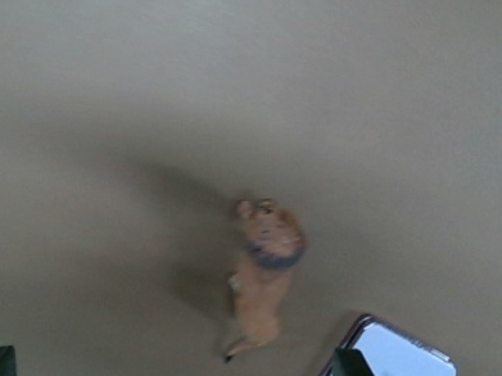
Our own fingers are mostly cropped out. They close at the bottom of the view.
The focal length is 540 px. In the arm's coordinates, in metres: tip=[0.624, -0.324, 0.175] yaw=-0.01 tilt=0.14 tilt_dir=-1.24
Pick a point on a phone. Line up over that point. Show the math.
Phone: at (413, 372)
Spot straight below the gripper: (179, 189)
Error right in the image ≈ 0.159 m
Error up in the image ≈ -0.135 m
Image right, in the arm's axes = (cos(yaw), sin(yaw)) = (cos(-0.01), sin(-0.01)) = (1.000, -0.010)
Image up, in the arm's axes = (-sin(yaw), cos(yaw)) = (0.010, 1.000)
Move = error right × image right + error up × image up = 0.159 × (1.000, -0.010) + (-0.135) × (0.010, 1.000) = (0.158, -0.137) m
Target = tip + move = (0.624, -0.324) + (0.158, -0.137) = (0.782, -0.461) m
Length of the move = √(0.158² + (-0.137)²) = 0.209 m
Lined up before the move (within 0.02 m)? 0.209 ≥ 0.02, so no
